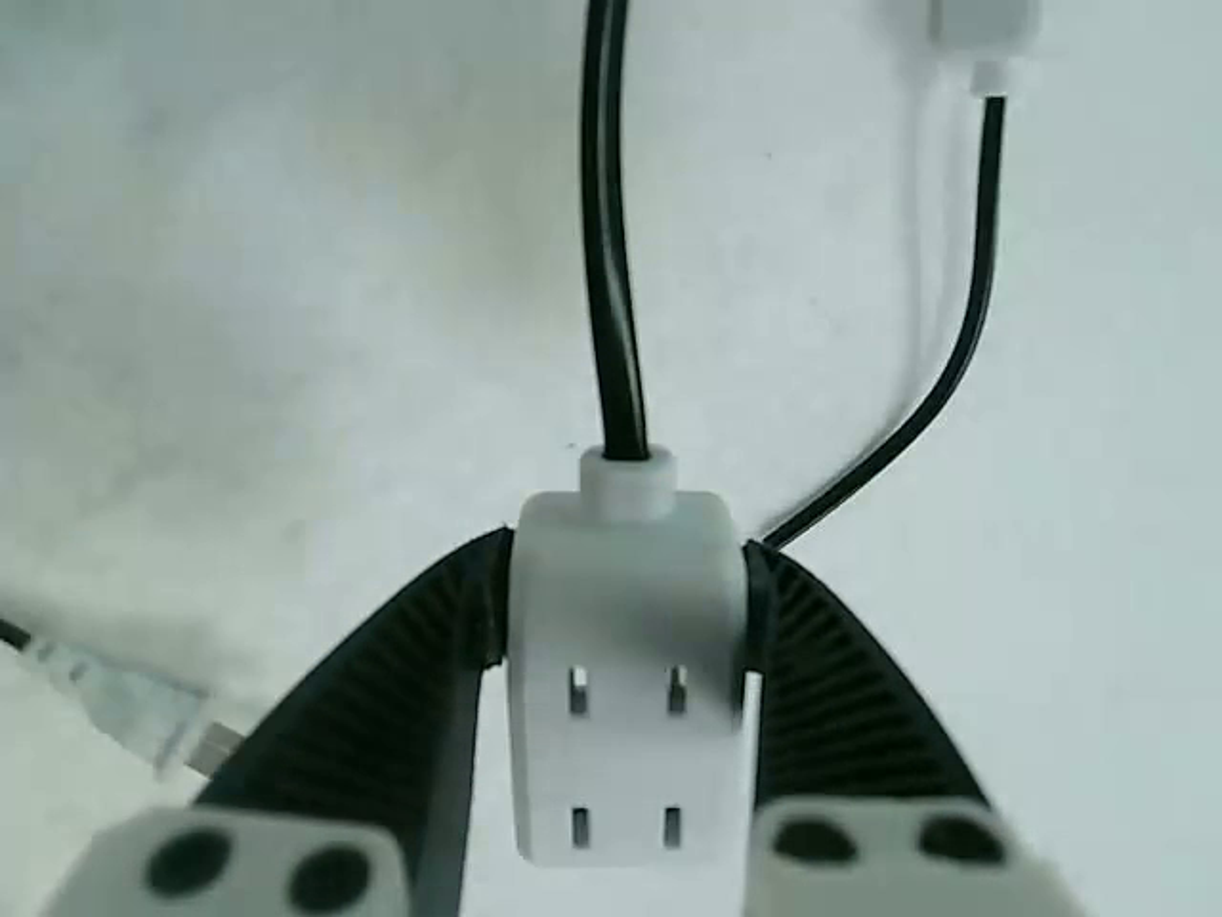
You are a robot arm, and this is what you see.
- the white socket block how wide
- 3 cm
